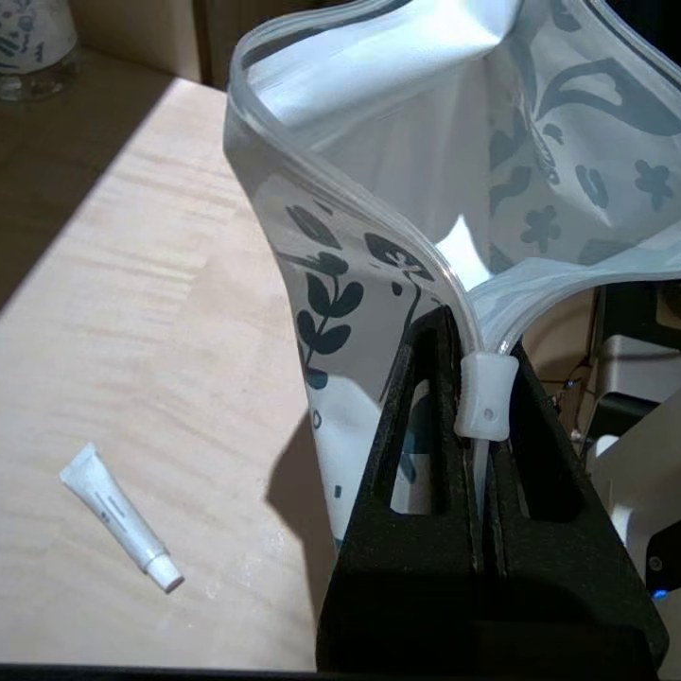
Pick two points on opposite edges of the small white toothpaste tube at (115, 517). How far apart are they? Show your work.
True size ≈ 7.4 cm
Edges: (73, 457), (168, 592)
Apparent size = √((168 − 73)² + (592 − 457)²) = 165 px
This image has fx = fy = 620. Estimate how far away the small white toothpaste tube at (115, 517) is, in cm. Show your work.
Depth = focal length × true size ÷ apparent size = 620 × 7.4 ÷ 165 = 27.8 cm
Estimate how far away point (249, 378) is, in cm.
30.7
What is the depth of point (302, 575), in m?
0.269
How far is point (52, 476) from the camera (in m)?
0.273
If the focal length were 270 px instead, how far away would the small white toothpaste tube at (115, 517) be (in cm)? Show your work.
Depth = focal length × true size ÷ apparent size = 270 × 7.4 ÷ 165 = 12.1 cm
